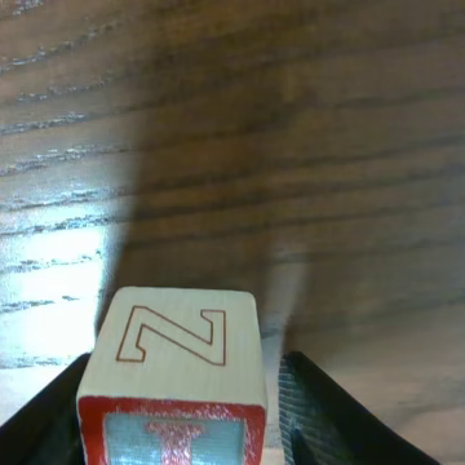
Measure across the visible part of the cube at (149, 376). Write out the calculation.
Real size ~ 2.9 cm
Endpoints: (83, 376), (264, 376)
Apparent size = 264 - 83 = 181 px
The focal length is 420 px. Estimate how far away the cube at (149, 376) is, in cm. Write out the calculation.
Depth = focal length * real size / apparent size = 420 * 2.9 / 181 = 6.7 cm
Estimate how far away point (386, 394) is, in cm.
9.7
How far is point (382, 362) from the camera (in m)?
0.093
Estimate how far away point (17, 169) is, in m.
0.079
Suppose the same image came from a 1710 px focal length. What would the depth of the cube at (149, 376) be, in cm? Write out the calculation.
Depth = focal length * real size / apparent size = 1710 * 2.9 / 181 = 27.4 cm
